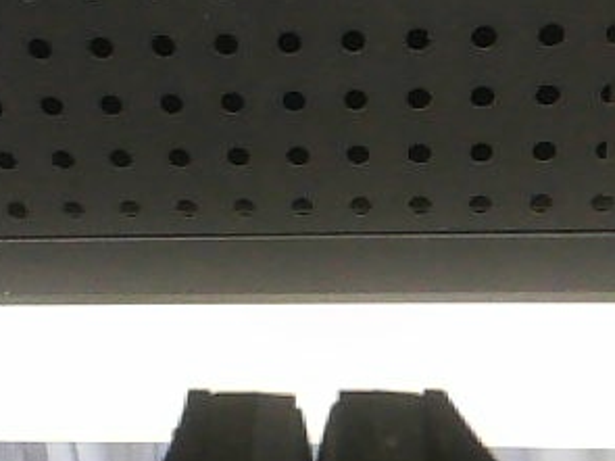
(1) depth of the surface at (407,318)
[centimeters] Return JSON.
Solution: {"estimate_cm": 28.6}
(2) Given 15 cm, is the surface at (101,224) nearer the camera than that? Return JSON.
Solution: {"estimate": false}
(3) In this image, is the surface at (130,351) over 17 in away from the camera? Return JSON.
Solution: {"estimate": false}
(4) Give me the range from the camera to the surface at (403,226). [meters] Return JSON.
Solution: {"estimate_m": 0.286}
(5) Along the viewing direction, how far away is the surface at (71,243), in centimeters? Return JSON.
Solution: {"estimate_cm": 29.8}
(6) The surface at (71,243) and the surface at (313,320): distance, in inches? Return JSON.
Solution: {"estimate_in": 2.9}
